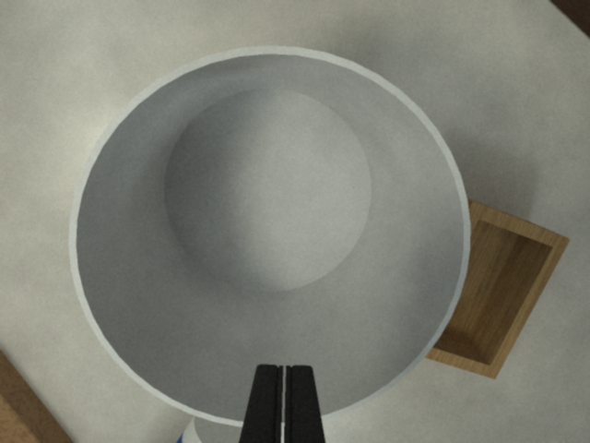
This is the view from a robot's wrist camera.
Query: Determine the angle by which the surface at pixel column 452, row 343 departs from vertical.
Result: 0 degrees
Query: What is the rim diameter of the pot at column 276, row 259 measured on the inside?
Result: 14.6 cm
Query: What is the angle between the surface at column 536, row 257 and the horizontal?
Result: 90 degrees
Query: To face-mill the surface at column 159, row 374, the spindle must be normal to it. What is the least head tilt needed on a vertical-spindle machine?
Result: 89 degrees
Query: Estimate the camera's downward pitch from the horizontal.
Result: 75 degrees
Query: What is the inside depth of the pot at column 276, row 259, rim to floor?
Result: 11.9 cm
